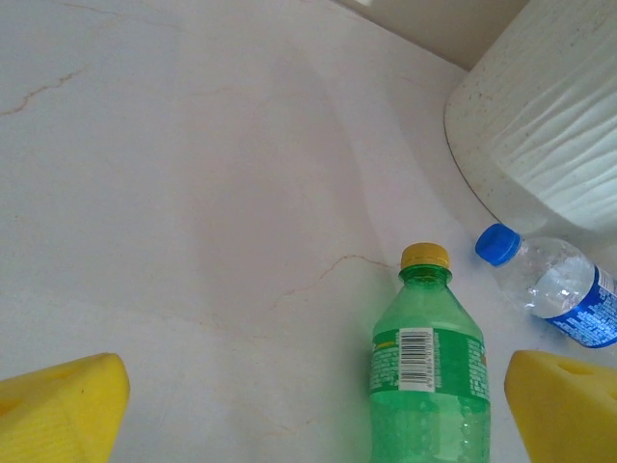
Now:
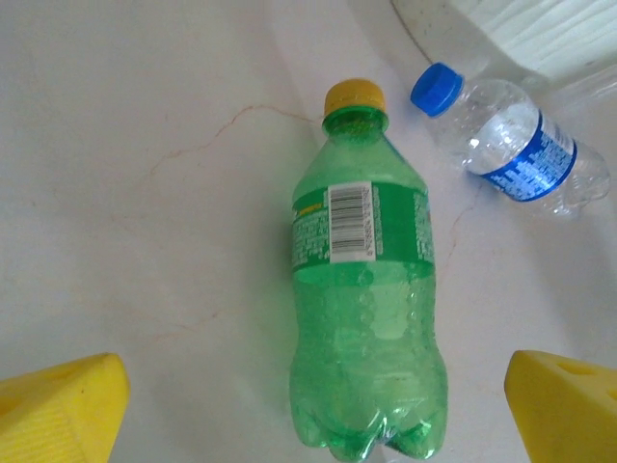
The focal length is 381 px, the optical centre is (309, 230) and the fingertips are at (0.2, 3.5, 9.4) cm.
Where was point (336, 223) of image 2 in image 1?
[405, 358]
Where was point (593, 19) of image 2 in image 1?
out of view
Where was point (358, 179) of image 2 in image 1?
[422, 325]
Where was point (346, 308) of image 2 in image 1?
[411, 429]
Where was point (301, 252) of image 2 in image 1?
[377, 378]
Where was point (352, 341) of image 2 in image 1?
[414, 458]
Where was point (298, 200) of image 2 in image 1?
[377, 335]
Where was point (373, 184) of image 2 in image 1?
[434, 330]
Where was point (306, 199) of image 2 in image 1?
[382, 336]
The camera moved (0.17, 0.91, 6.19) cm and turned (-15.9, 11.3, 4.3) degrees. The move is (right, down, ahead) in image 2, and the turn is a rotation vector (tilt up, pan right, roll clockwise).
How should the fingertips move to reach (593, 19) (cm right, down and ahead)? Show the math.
Match in image 1: out of view, so can't triangulate
Depth by eye ≈ 22.7 cm
Right of the camera ≈ 17.2 cm
Down from the camera ≈ -12.7 cm
Offset = (right, down, depth) − fingertips = (17.2, -12.7, 22.7) − (0.2, 3.5, 9.4) = (17.0, -16.2, 13.3) cm
Between the fingers? no
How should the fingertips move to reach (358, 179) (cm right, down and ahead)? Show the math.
Match in image 1: (422, 325)
Lens distortion: small
Corrected for the turn = (422, 325) rotated by (15.9, -11.3, -4.3) degrees = (344, 210)
Disparity in y = 210 − 179 = 31 px
Pixels from centre = 210 − 230 = -20 px
Depth = (focal length × move down − pixels from centre × move ahead) ÷ disparity = (381 × 0.91 − (-20) × 6.19) ÷ 31 = (346.71 − (-123.8)) ÷ 31 = 470.51 ÷ 31 = 15.2 cm
Right of the camera = (x − centre x) × depth ÷ focal length = (358 − 309) × 15.2 ÷ 381 = 2.0 cm
Down from the camera = (y − centre y) × depth ÷ focal length = (179 − 230) × 15.2 ÷ 381 = -2.0 cm
Offset = (right, down, depth) − fingertips = (2.0, -2.0, 15.2) − (0.2, 3.5, 9.4) = (1.8, -5.5, 5.8) cm
Between the fingers? no
